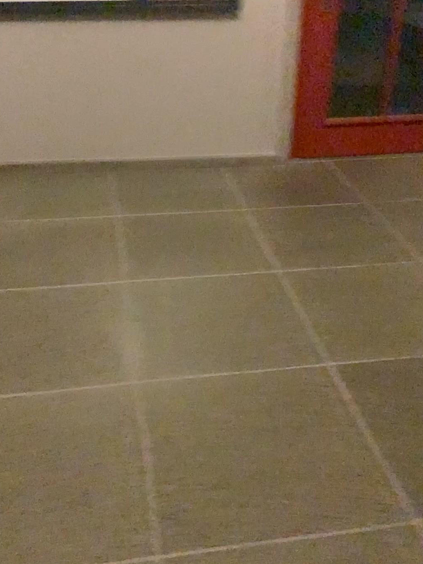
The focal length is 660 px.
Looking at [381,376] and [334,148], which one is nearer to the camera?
[381,376]

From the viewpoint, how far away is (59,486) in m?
1.81

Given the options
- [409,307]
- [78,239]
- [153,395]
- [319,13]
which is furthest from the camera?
[319,13]

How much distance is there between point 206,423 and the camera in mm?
2050

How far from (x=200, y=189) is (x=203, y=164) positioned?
13.6 inches

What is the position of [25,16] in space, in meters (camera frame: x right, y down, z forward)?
(-0.98, -1.39, 3.50)

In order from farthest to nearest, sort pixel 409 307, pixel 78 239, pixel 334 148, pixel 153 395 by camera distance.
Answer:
1. pixel 334 148
2. pixel 78 239
3. pixel 409 307
4. pixel 153 395

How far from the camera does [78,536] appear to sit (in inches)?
65.6

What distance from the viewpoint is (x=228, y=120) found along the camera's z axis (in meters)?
3.96

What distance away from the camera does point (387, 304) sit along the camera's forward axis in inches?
105

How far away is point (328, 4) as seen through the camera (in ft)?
12.4

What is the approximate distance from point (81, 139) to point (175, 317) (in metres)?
1.73

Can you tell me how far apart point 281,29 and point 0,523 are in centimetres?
304

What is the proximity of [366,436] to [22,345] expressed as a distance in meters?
1.23

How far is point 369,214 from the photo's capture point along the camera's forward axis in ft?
11.4

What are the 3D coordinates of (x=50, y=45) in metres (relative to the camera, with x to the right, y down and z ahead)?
(-0.87, -1.28, 3.60)

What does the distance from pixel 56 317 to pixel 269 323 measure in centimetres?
81

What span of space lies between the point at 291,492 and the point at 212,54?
2697 mm

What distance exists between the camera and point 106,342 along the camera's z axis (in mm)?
2414

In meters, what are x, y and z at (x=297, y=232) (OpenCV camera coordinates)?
(0.42, -0.24, 3.26)

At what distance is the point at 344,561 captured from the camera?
1.62 meters

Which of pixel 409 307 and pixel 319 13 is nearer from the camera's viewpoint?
pixel 409 307
